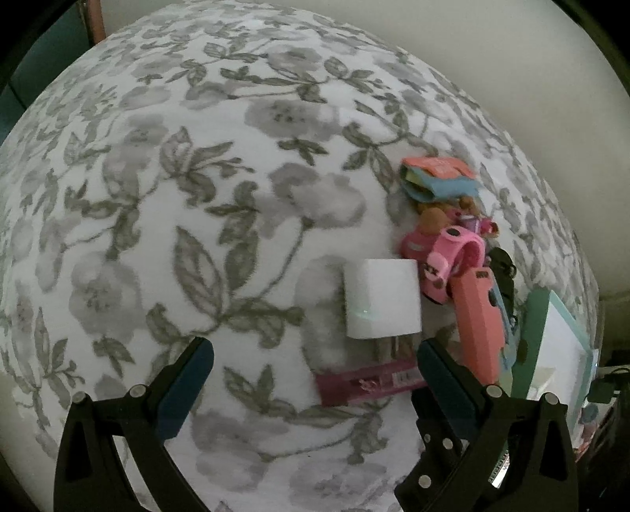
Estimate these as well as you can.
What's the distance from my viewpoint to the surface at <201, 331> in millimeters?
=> The surface at <201, 331> sits about 127 mm away.
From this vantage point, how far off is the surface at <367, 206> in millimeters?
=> 164 mm.
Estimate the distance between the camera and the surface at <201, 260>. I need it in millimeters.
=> Its depth is about 135 mm.
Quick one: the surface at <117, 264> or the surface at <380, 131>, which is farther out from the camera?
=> The surface at <380, 131>, it's more distant.
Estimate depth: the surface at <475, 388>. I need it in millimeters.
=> I'd say 66 mm.
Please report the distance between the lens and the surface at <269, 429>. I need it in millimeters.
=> Depth: 123 mm.
